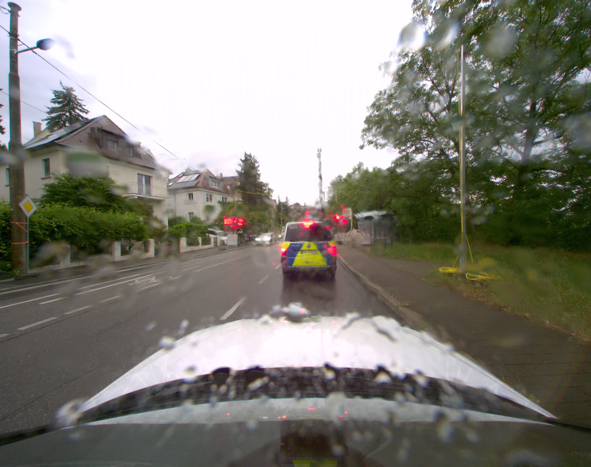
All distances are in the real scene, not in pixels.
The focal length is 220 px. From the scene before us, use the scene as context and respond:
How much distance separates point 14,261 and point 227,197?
34082 millimetres

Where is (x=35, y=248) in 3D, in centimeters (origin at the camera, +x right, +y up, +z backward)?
(-1034, -65, -866)

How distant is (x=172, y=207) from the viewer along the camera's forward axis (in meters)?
36.2

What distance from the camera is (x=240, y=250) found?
19525 millimetres

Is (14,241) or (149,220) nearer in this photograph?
(14,241)

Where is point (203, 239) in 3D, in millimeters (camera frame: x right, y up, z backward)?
(-9196, -645, -21043)

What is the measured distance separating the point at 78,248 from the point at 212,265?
6.39m

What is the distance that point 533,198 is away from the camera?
34.4 ft

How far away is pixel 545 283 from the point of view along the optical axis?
405cm

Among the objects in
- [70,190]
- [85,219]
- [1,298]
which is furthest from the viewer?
[70,190]

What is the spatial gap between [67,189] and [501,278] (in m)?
19.8

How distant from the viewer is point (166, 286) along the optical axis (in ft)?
21.4

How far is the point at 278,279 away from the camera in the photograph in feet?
23.1

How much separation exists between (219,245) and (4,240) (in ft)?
53.6

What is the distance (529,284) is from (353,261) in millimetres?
7090

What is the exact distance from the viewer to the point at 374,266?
9.08m

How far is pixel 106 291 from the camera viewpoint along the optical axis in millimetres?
5911

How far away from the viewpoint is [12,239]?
7.90 metres

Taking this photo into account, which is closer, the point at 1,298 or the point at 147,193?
the point at 1,298

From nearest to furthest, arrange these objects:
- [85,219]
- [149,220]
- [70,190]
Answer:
[85,219] → [70,190] → [149,220]

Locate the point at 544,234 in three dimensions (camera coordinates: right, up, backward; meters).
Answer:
(12.27, -0.13, -11.09)

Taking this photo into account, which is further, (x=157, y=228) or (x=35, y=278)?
(x=157, y=228)

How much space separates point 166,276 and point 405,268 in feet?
29.0
